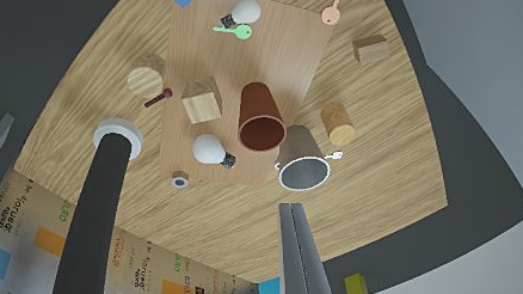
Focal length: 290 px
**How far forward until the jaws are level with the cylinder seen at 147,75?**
0.265 m

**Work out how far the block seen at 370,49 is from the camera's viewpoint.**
0.352 m

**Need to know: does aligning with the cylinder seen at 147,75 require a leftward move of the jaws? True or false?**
True

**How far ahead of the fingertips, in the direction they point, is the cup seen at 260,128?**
0.275 m

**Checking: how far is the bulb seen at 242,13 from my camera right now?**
0.316 m

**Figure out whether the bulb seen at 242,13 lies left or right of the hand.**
Left

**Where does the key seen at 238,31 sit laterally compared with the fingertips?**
Left by 0.016 m

